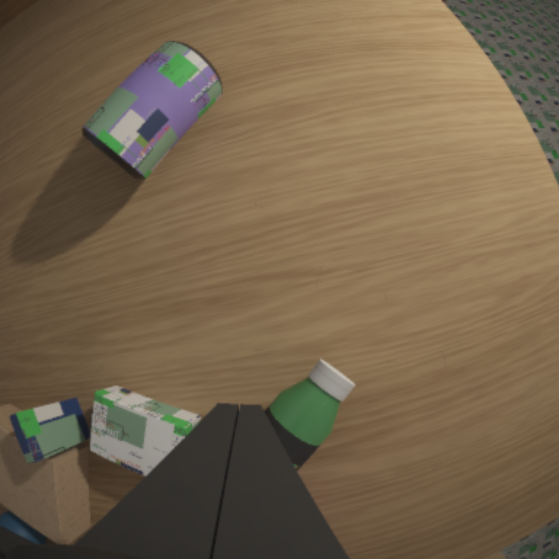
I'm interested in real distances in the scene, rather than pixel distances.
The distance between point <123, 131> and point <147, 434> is 222 mm.
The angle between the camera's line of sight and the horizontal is 81°.
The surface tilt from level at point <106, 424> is 0°.
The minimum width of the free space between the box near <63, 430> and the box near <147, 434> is 21 mm.
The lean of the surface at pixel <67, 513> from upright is 0°.
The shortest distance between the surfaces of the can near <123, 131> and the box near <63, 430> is 203 mm.
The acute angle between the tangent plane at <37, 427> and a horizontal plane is 90°.
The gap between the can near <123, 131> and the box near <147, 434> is 173 mm.
